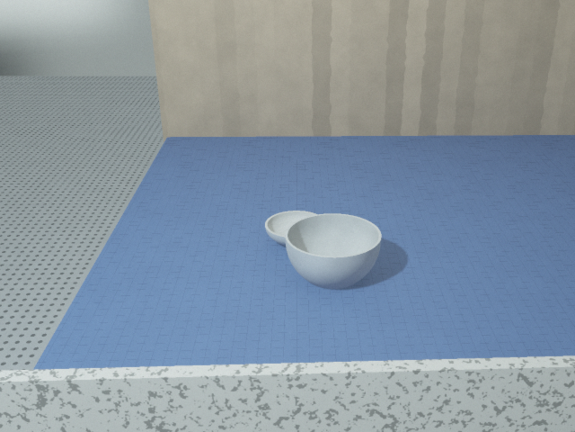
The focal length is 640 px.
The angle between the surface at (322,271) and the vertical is 13°.
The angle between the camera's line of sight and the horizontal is 25°.
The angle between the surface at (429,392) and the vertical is 0°.
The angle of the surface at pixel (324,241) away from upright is 27°.
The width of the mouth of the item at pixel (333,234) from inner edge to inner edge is 6.2 inches.
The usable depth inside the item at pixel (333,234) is 2.9 inches.
